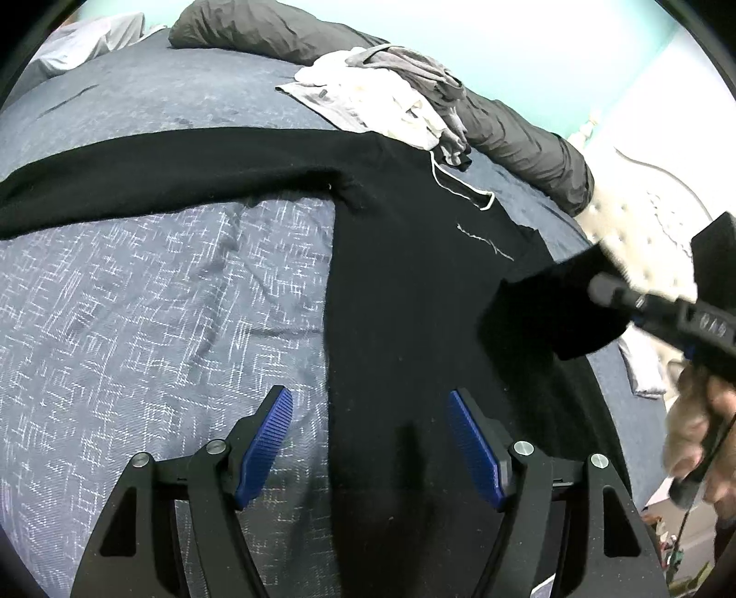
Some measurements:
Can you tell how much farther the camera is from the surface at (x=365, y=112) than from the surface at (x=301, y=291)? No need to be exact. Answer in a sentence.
The surface at (x=365, y=112) is 22 centimeters farther back.

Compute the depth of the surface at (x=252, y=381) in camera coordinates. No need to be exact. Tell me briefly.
Maybe 16 centimeters.

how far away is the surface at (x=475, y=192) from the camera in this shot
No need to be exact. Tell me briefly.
Estimated at 50 centimeters.

